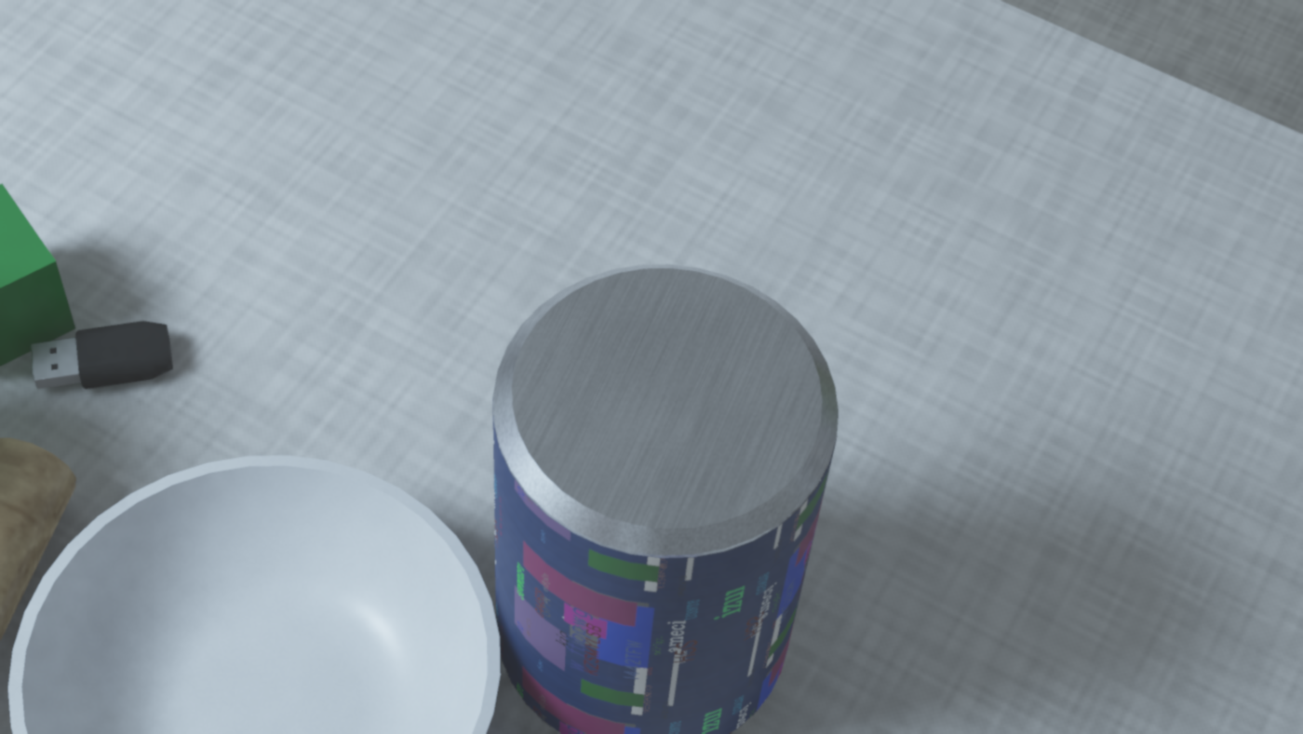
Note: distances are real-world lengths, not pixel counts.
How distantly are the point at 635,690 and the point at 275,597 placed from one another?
105 millimetres

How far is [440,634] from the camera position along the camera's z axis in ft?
1.733

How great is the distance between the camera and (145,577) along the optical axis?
0.534 metres

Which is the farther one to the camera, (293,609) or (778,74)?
(778,74)

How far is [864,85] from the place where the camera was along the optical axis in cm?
65.5

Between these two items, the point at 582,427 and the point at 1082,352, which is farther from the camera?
the point at 1082,352

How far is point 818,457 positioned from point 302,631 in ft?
0.514

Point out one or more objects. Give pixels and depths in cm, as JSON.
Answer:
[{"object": "plug", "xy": [104, 356], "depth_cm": 57.5}]

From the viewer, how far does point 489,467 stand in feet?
1.880

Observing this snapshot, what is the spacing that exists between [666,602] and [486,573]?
10.9cm

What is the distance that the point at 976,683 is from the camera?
0.545 metres

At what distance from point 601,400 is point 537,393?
1.4cm

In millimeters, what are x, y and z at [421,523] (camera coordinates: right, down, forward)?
(-57, 39, 530)

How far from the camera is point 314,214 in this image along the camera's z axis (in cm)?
61.7

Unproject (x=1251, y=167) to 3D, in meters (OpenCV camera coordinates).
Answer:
(0.179, -0.060, 0.645)

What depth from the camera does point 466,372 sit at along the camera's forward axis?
59.0 centimetres

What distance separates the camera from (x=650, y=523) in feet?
1.442

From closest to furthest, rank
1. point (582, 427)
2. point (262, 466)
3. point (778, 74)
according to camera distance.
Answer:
point (582, 427) → point (262, 466) → point (778, 74)
